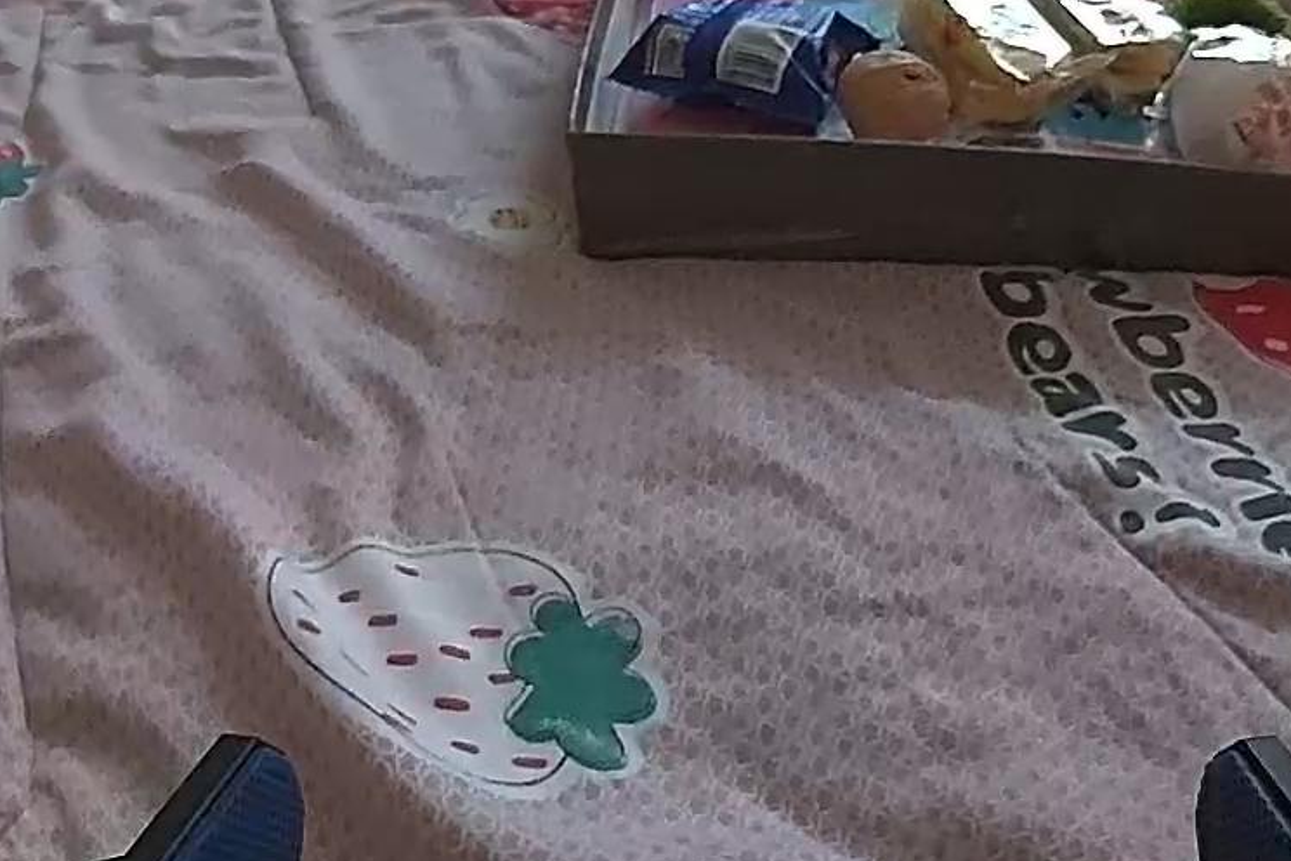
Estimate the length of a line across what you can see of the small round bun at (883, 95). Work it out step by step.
Actual span ≈ 3.4 cm
Edge pixels: (838, 95), (950, 95)
Span in pixels = 950 - 838 = 112 px
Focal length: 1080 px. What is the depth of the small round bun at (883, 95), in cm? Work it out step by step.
Depth = focal length * actual span / span in pixels = 1080 * 3.4 / 112 = 32.8 cm
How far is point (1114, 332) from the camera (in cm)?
27.5
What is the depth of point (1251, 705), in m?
0.182
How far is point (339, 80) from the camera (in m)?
0.352
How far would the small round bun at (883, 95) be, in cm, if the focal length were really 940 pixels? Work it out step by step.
Depth = focal length * actual span / span in pixels = 940 * 3.4 / 112 = 28.5 cm
